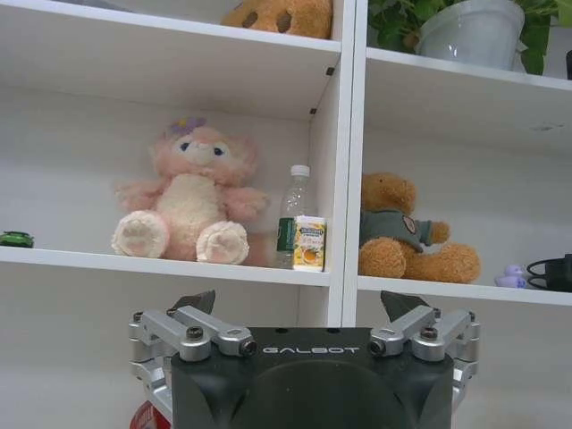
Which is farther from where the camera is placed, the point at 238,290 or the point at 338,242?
the point at 238,290

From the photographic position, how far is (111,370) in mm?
627

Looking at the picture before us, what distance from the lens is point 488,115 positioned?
26.20 inches

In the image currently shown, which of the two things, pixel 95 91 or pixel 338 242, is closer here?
pixel 338 242

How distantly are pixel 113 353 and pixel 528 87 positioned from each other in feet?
2.779

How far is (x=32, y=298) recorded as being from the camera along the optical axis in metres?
0.632

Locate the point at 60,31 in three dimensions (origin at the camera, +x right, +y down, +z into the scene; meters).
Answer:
(-0.330, -0.276, 0.515)

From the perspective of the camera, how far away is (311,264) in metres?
0.496

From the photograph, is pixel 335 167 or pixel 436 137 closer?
pixel 335 167

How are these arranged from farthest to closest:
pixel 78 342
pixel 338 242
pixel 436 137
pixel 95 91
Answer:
pixel 436 137
pixel 95 91
pixel 78 342
pixel 338 242

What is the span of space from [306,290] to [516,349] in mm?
480

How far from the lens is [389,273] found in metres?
0.489

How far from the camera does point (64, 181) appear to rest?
673 millimetres

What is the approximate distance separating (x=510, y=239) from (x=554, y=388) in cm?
31.7

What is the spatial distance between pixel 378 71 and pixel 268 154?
10.72 inches

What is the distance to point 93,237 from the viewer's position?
664 millimetres

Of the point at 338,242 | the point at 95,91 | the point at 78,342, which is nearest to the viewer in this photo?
the point at 338,242

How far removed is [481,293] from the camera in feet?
1.596

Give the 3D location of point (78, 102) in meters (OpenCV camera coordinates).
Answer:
(-0.411, -0.232, 0.700)

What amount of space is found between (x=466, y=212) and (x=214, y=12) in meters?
0.711

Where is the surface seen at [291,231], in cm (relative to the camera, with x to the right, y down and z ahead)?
(1.5, 2.2, 55.8)

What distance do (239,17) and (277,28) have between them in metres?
0.108

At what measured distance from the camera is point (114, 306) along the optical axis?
2.118 ft
